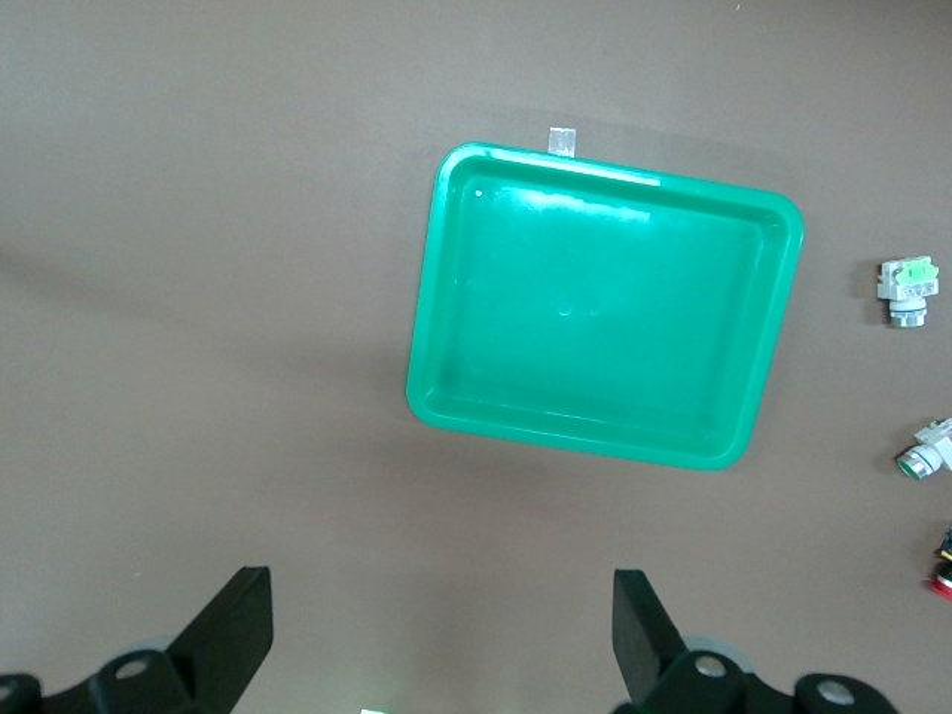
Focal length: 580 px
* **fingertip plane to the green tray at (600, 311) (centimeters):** 40.3
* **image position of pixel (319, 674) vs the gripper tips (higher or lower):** lower
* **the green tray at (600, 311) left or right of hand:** right
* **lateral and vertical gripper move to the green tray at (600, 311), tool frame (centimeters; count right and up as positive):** [12.5, 7.7]
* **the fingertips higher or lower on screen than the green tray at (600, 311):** lower
